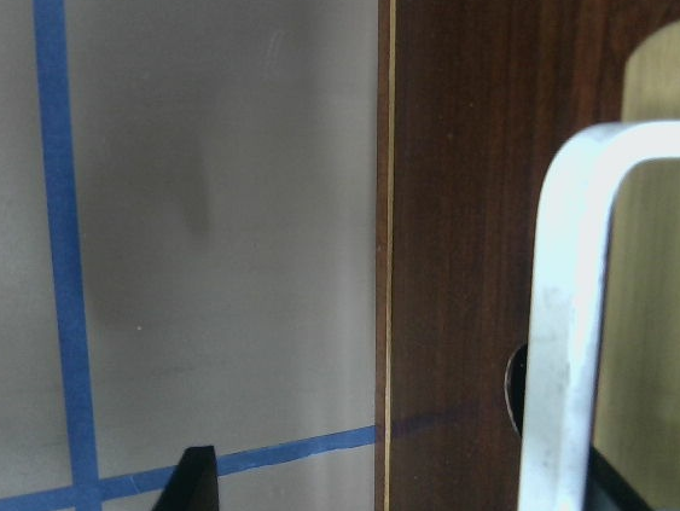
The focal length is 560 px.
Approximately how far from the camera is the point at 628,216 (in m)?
0.129

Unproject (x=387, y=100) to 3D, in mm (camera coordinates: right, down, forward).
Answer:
(21, -68, 247)

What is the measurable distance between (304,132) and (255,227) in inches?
1.85

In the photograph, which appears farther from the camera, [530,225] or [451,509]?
[451,509]

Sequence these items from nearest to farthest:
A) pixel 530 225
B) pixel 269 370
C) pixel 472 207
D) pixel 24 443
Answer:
pixel 530 225 → pixel 472 207 → pixel 24 443 → pixel 269 370

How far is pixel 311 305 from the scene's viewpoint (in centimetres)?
26.1

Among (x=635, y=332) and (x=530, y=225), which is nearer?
(x=635, y=332)

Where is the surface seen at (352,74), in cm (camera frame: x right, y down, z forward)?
(0.5, -8.1, 24.9)

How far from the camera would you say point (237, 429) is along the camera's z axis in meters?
0.258

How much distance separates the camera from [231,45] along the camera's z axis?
0.226 meters

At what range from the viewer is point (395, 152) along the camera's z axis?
244 millimetres

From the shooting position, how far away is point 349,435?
0.926ft

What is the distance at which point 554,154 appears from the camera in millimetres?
165

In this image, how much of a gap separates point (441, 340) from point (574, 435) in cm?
11.0

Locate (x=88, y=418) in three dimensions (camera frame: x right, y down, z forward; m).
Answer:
(-0.103, 0.067, 0.230)

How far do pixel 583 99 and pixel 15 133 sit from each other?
7.50 inches

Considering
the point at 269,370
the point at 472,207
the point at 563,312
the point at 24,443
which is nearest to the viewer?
the point at 563,312

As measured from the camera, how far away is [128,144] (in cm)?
21.8

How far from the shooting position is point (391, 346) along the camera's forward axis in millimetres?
263

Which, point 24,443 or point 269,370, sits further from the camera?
point 269,370

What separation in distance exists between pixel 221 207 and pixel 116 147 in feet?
0.153

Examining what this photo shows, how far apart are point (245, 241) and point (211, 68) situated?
0.072 metres
